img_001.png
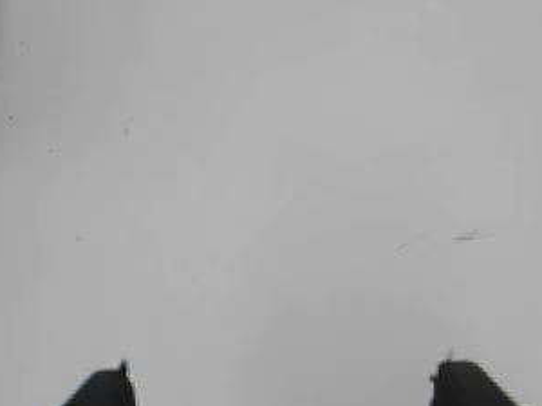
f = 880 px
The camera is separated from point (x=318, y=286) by 37.1 cm.
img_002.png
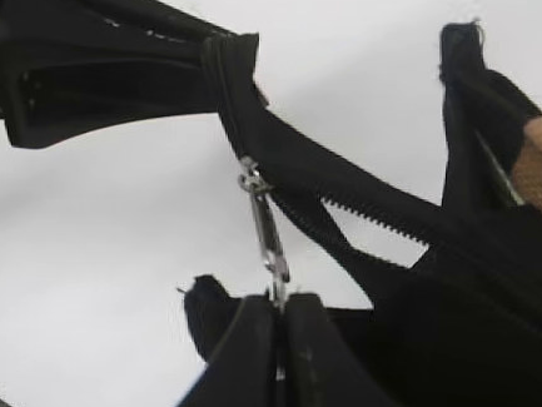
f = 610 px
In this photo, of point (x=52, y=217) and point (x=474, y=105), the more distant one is point (x=52, y=217).
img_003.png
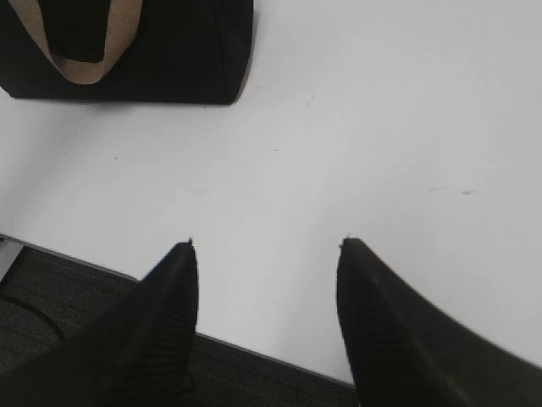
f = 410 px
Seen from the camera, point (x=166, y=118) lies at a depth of 41.0 cm.
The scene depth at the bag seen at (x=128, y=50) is 36.7 cm.
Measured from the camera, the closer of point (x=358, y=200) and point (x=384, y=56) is point (x=358, y=200).
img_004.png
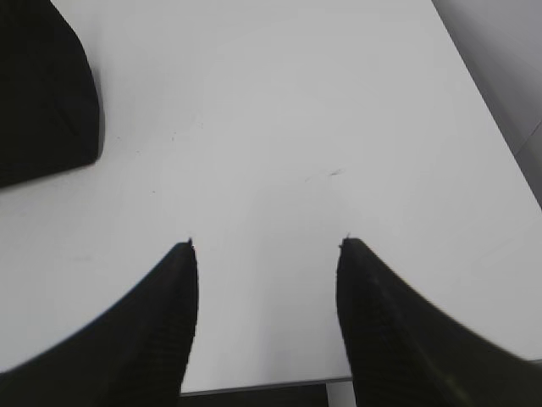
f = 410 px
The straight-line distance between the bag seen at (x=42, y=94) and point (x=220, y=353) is 24.2 cm.
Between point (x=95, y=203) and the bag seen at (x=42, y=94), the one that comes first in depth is the bag seen at (x=42, y=94).
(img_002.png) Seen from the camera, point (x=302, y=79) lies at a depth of 39.6 cm.
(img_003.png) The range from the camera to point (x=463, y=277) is 31.8 cm.
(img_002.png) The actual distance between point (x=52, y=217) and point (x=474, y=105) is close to 33.6 cm.
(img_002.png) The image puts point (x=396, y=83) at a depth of 37.0 cm.
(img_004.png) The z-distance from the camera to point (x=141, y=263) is 34.8 cm.
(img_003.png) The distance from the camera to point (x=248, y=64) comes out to 44.2 cm.
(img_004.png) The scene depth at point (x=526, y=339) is 30.5 cm.
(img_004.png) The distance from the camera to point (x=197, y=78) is 46.5 cm.
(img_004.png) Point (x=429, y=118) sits 42.0 cm from the camera.
